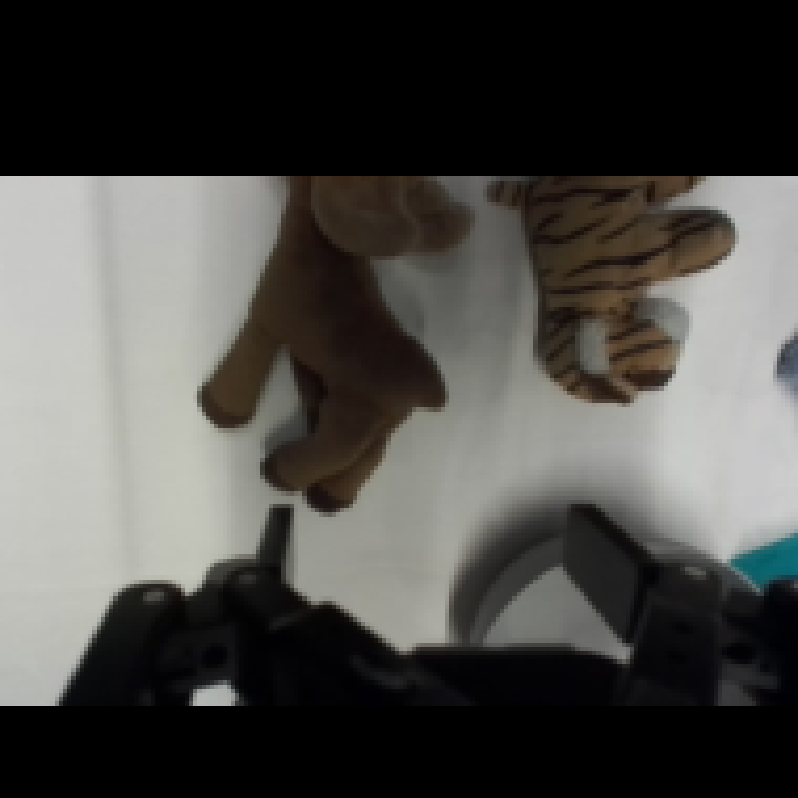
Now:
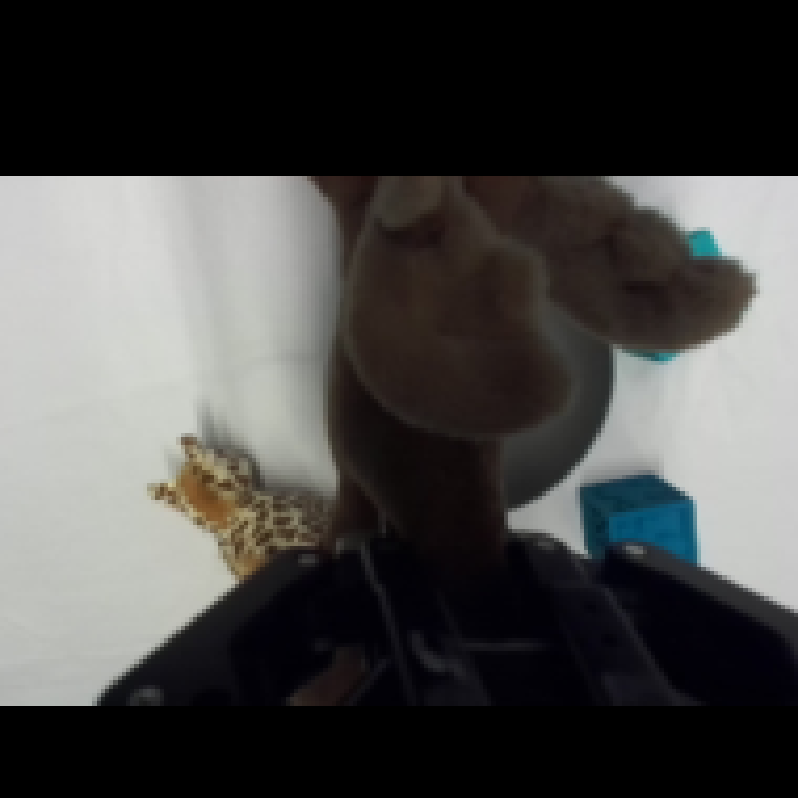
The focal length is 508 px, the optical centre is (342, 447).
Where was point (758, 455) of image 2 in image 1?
out of view
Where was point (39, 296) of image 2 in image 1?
[143, 461]
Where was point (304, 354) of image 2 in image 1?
[428, 571]
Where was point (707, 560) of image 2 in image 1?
out of view
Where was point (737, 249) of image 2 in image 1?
out of view
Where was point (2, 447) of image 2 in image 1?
[54, 607]
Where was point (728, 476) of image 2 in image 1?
out of view
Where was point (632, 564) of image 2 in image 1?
on the gripper
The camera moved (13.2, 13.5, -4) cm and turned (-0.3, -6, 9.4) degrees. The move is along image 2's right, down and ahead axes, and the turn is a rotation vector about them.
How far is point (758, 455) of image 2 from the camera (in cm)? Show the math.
Match in image 1: out of view, so can't triangulate
Estimated depth ≈ 37.1 cm
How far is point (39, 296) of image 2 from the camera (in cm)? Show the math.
Match in image 1: (143, 461)
Lens distortion: small
Without the rotation = (143, 461) rotated by (0.3, 6, -9.4) degrees = (206, 485)
Disparity in y = 485 − 296 = 189 px
Pixels from centre = 485 − 447 = 38 px
Depth = (focal length × move down − pixels from centre × move ahead) / disparity = (508 × 13.5 − 38 × (-4)) / 189 = (6858 − (-152)) / 189 = 7010 / 189 = 37.1 cm
